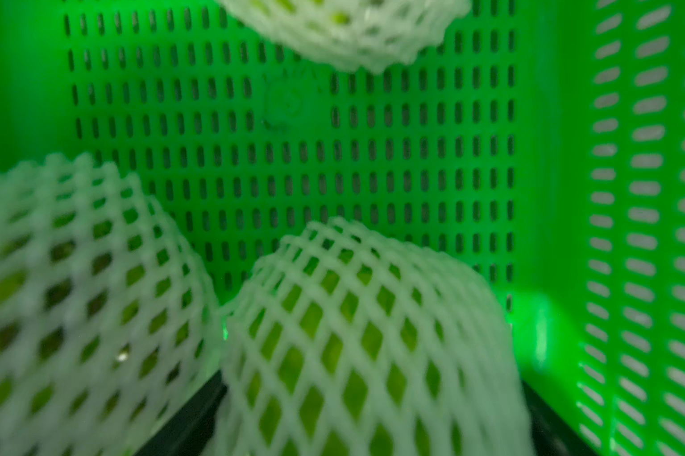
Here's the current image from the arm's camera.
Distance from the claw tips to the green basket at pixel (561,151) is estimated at 10.4 cm.
